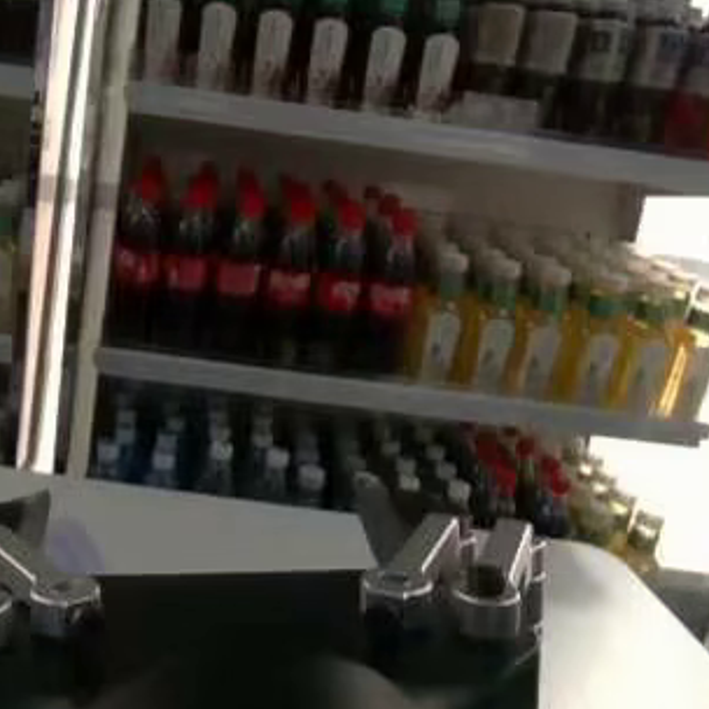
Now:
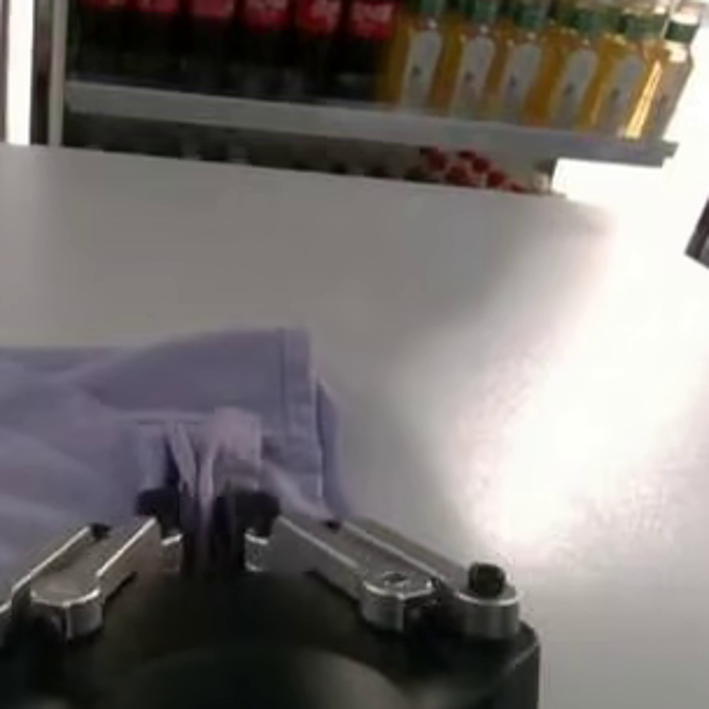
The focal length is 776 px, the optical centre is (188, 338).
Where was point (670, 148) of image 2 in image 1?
[705, 429]
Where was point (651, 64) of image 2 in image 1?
[676, 348]
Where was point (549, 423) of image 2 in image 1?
out of view
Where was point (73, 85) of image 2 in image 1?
[103, 350]
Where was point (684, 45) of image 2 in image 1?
[708, 331]
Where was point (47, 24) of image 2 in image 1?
[79, 301]
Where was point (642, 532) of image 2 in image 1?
out of view
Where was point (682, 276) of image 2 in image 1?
[685, 668]
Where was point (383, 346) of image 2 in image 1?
out of view
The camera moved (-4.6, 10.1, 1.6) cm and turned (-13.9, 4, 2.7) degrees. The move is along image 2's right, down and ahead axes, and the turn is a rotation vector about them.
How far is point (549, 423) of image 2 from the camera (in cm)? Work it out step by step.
Match in image 1: out of view, so can't triangulate
Estimated depth ≈ 31.4 cm
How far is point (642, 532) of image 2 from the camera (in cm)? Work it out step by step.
Match in image 1: out of view, so can't triangulate
Estimated depth ≈ 26.1 cm
